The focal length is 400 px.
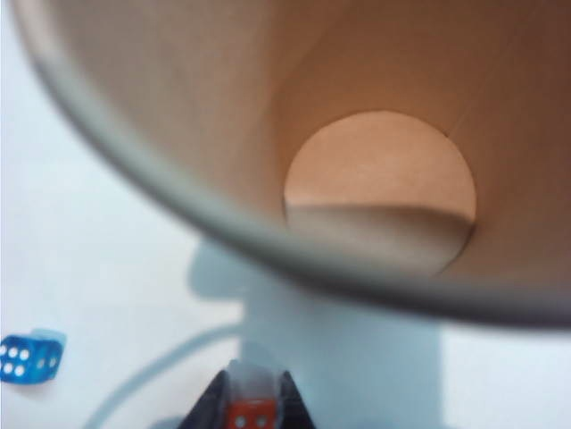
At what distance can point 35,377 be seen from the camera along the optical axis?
0.10 m

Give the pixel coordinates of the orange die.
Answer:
(247, 416)

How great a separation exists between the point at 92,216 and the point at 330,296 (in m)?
0.08

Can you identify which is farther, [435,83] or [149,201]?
[149,201]

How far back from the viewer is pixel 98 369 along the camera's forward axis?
112mm

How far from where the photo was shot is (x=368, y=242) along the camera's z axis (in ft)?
0.36

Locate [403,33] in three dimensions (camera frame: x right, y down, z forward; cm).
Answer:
(2.5, -4.0, 9.0)

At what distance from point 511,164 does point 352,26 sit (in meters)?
0.05

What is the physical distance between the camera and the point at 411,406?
0.333ft

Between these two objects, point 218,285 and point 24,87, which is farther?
point 24,87

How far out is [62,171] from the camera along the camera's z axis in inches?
5.15

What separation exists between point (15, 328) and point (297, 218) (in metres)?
0.09

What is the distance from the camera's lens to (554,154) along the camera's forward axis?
3.01 inches

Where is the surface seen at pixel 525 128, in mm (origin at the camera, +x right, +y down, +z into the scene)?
(48, -17, 84)

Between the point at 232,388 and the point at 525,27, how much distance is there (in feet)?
0.34

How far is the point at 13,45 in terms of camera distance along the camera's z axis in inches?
5.80

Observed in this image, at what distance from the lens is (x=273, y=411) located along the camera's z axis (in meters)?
0.10

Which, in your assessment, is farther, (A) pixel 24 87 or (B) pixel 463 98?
(A) pixel 24 87
